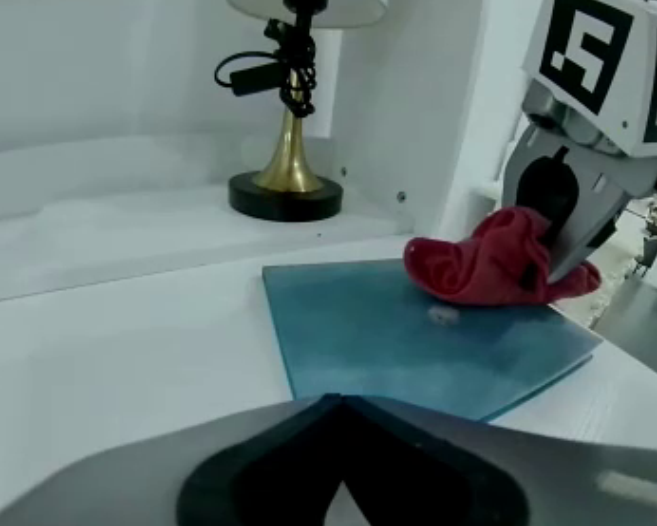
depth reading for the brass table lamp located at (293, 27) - 223 millimetres
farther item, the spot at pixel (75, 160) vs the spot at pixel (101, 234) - The spot at pixel (75, 160)
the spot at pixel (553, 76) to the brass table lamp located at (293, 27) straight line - 224 millimetres
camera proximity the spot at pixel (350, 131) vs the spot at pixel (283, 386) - The spot at pixel (283, 386)
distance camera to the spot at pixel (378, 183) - 369 millimetres
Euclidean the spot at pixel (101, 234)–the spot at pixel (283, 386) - 211 millimetres
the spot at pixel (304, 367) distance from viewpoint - 129 millimetres
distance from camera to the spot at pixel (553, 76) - 114 millimetres
